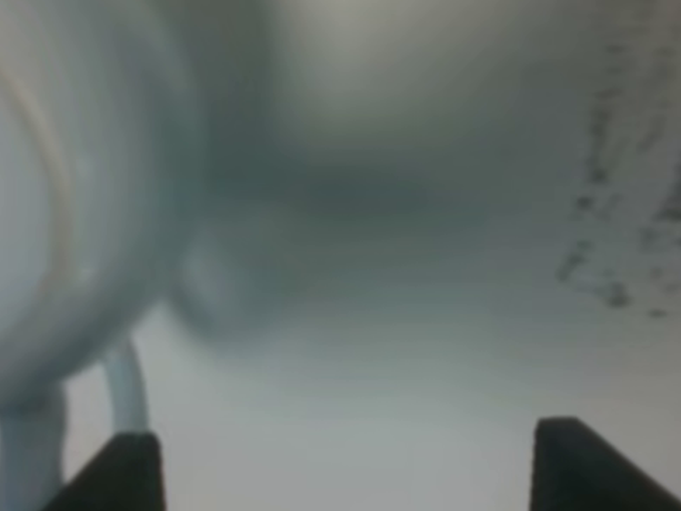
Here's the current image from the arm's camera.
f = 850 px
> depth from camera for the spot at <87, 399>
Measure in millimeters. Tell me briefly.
Maybe 184 millimeters.
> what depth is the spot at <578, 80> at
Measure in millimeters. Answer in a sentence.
The depth is 161 millimeters.
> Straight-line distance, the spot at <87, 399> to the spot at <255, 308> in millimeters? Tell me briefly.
Looks like 43 millimeters.
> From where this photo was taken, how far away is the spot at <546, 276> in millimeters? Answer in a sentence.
I'd estimate 175 millimeters.
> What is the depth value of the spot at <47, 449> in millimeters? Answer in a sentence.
I'd say 189 millimeters.
